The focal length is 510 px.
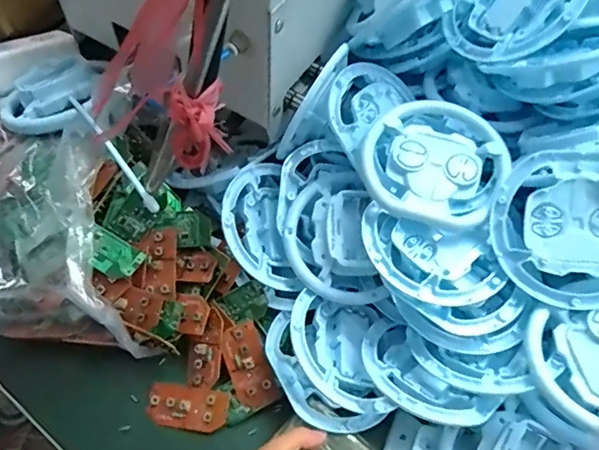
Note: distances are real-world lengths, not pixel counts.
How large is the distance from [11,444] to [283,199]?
956mm

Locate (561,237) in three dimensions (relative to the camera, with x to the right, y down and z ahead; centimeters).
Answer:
(17.1, 0.8, 33.3)

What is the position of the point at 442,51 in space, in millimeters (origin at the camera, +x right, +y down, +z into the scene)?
(115, -140, 412)

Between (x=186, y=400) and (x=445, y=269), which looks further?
(x=186, y=400)

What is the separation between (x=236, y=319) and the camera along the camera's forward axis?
399mm

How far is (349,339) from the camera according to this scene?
1.255 feet

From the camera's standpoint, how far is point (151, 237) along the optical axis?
405 mm

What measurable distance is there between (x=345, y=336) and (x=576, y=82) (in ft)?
0.797

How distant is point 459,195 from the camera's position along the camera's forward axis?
0.356 metres

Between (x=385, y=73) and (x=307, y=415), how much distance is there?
272 mm

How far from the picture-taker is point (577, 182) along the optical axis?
332 mm

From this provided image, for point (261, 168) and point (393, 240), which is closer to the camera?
point (393, 240)

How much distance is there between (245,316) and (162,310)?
6.2 centimetres

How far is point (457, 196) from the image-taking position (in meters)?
0.355

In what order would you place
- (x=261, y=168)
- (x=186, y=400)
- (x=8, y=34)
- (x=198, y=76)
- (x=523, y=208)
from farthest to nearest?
(x=8, y=34) → (x=261, y=168) → (x=186, y=400) → (x=523, y=208) → (x=198, y=76)

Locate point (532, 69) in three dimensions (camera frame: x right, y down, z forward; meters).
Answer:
(0.162, -0.108, 0.354)

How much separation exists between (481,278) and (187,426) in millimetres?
235

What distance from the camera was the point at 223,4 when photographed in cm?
19.0

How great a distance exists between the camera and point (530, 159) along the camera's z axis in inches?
13.22

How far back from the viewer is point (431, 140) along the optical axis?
0.370 metres

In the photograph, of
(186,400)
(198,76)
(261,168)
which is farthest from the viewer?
(261,168)

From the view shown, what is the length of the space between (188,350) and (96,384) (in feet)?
0.237

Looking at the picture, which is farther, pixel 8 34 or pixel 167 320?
pixel 8 34
